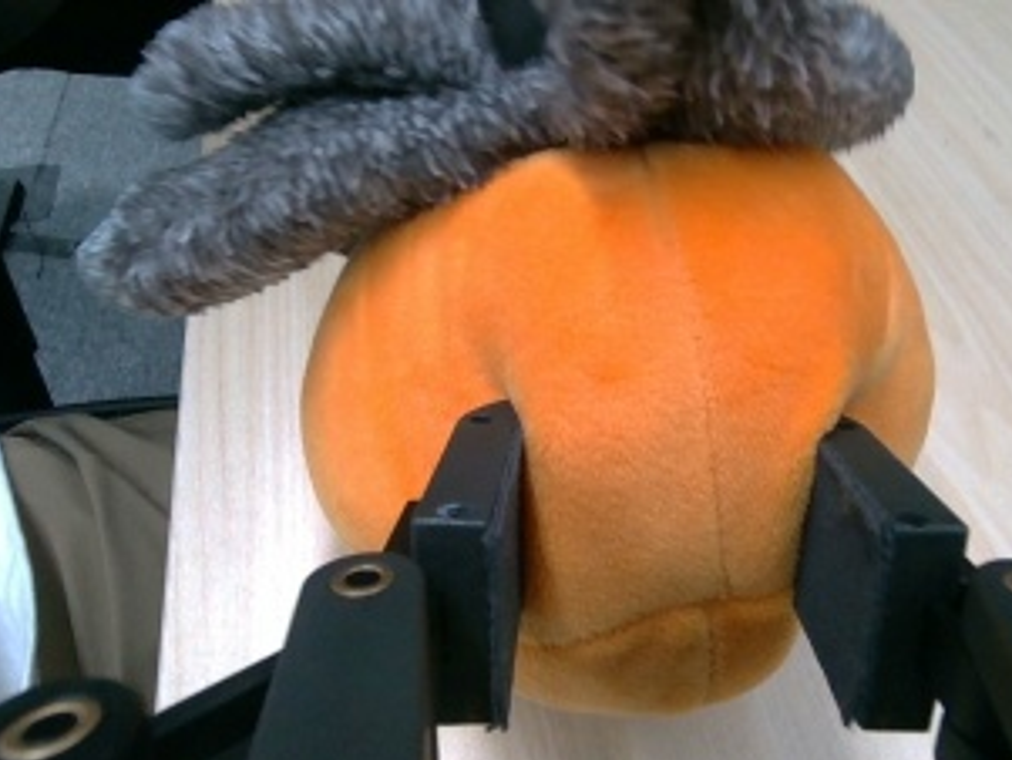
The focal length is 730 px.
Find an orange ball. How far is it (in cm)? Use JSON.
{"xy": [660, 304], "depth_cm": 8.5}
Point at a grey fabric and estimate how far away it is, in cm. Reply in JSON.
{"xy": [458, 82], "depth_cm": 11.3}
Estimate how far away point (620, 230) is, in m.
0.088
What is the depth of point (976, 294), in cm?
27.2
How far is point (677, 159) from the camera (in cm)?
9.4
